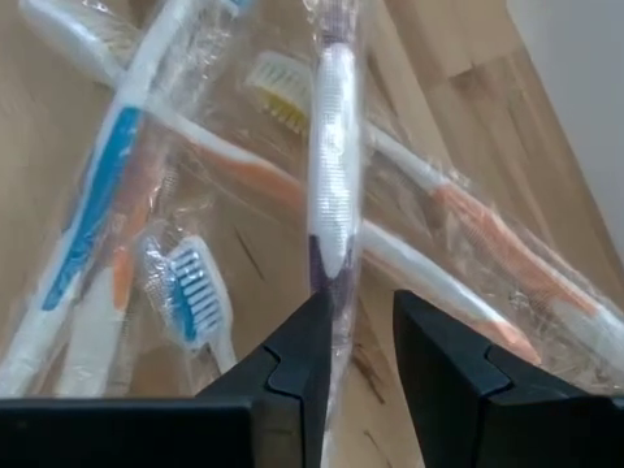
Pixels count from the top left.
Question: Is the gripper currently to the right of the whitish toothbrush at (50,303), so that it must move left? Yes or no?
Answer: yes

